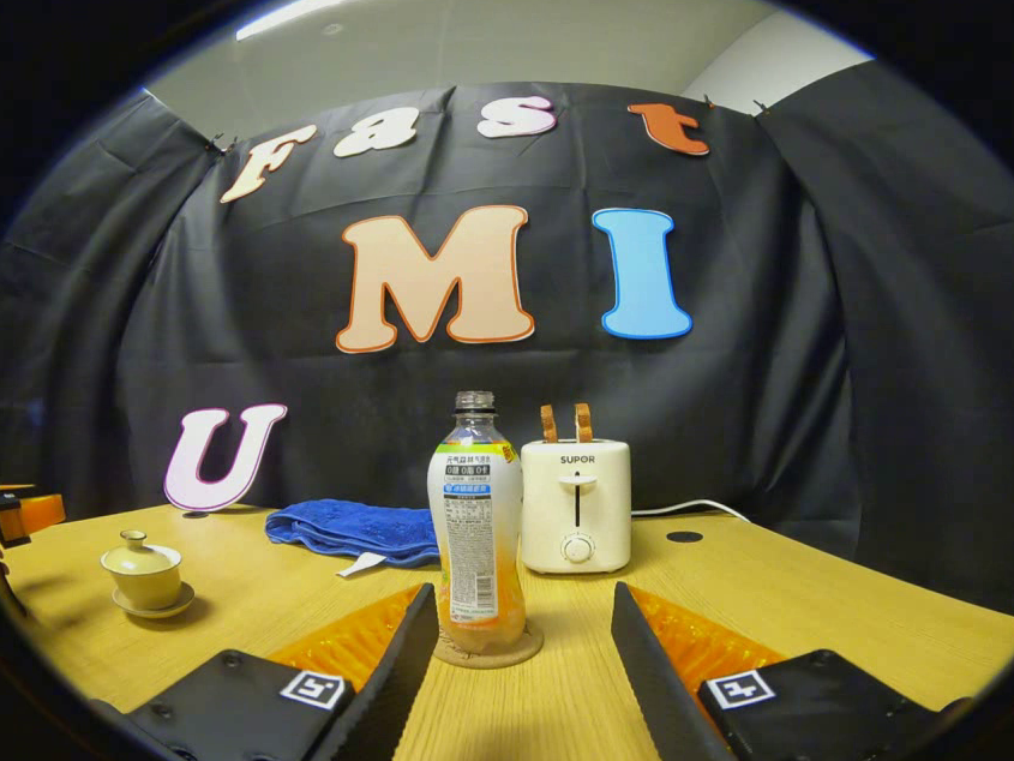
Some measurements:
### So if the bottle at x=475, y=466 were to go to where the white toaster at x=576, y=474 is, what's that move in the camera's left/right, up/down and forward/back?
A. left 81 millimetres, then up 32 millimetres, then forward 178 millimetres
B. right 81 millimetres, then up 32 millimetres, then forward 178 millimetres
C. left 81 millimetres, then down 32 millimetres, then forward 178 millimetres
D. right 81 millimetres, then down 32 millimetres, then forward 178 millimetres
D

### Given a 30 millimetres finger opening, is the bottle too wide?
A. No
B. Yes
B

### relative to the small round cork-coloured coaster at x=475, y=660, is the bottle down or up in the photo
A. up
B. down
A

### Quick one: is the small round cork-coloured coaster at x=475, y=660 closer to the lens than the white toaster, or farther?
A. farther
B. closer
B

